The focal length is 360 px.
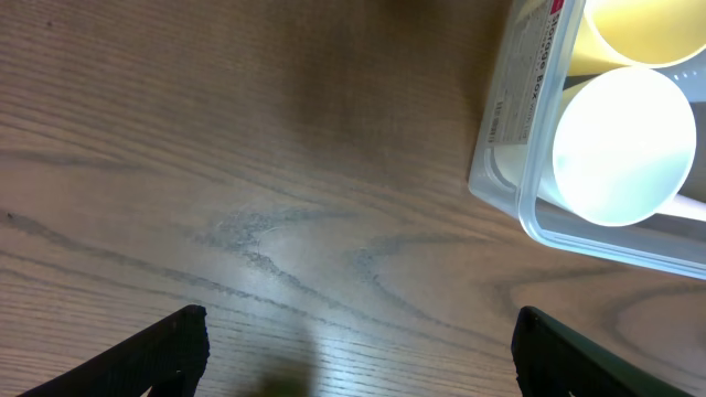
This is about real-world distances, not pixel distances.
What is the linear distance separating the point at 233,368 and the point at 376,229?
149 millimetres

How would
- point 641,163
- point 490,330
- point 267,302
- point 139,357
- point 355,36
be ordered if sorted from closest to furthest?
point 139,357 → point 641,163 → point 355,36 → point 267,302 → point 490,330

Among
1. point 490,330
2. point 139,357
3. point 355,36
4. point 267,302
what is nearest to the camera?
point 139,357

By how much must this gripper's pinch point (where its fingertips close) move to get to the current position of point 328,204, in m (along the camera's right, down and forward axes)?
(-0.019, -0.032, 0.160)

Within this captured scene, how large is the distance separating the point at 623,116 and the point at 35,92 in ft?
1.121

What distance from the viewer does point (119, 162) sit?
0.778ft

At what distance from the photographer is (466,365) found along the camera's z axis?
0.938ft

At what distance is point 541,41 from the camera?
166mm

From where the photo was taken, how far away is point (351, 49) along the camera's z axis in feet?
0.789

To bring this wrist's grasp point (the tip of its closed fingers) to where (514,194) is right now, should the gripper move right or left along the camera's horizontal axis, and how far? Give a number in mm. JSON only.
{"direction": "right", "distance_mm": 74}

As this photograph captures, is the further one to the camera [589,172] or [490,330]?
[490,330]

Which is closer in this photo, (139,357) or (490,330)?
(139,357)

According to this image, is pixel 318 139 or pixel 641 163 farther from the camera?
pixel 318 139

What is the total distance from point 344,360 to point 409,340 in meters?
0.052

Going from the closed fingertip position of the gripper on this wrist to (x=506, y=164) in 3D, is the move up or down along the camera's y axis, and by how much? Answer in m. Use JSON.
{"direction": "up", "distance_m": 0.053}

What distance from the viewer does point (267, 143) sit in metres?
0.245

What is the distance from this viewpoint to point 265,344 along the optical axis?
0.875 ft

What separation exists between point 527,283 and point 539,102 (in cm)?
17.5

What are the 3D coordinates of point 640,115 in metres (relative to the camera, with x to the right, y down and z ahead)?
(0.141, -0.043, 0.176)

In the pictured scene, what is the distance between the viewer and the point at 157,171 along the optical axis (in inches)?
9.46

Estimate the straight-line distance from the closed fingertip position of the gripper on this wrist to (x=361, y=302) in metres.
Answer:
0.178

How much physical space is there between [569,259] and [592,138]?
13.5 cm

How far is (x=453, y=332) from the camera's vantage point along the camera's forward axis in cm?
28.0

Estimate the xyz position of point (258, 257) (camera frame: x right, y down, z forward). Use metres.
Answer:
(-0.069, 0.039, 0.256)

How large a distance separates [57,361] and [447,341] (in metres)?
0.286

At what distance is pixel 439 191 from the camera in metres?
0.262

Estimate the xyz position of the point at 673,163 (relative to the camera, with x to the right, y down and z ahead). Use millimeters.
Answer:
(158, -19, 177)
